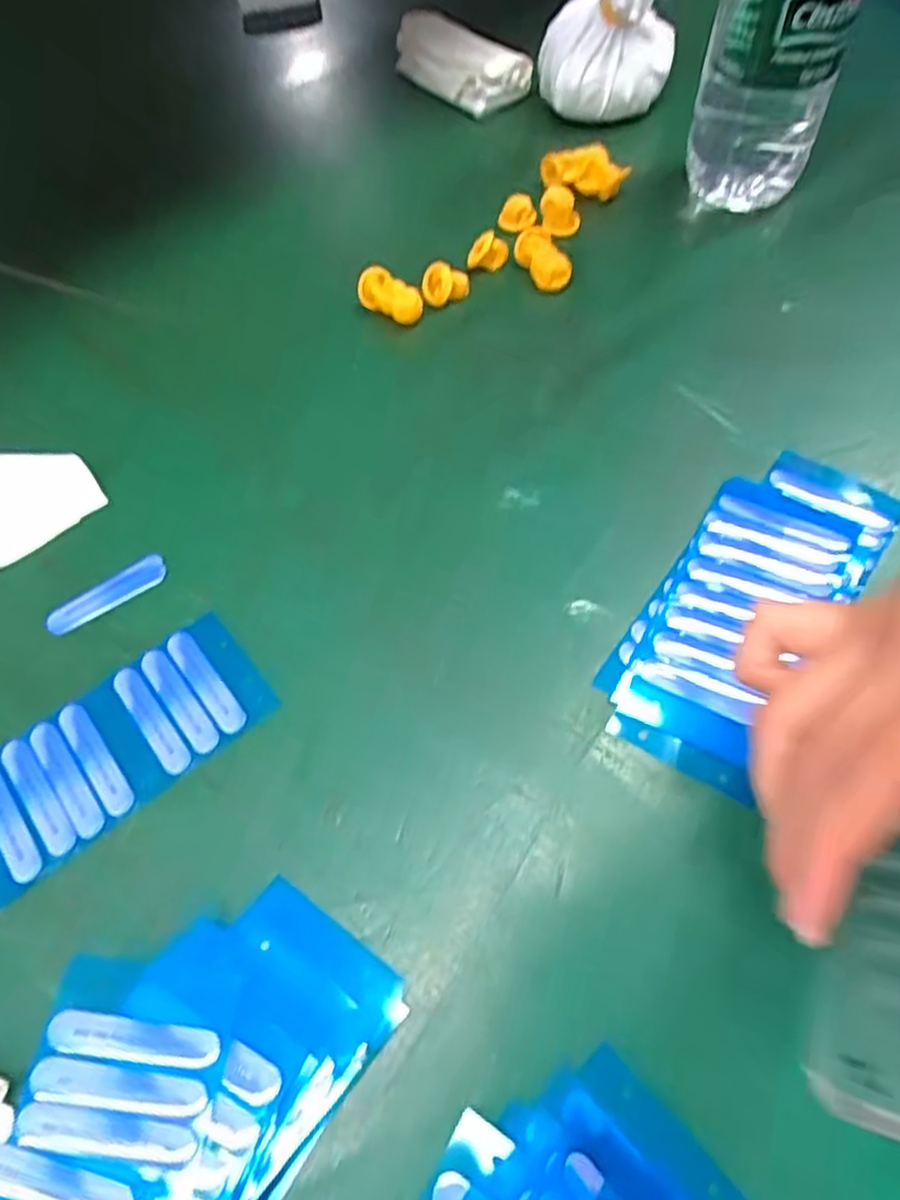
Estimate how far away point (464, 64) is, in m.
0.466
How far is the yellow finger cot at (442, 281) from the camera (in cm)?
38.6
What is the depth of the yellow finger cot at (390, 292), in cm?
38.3
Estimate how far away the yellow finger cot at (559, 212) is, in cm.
40.7
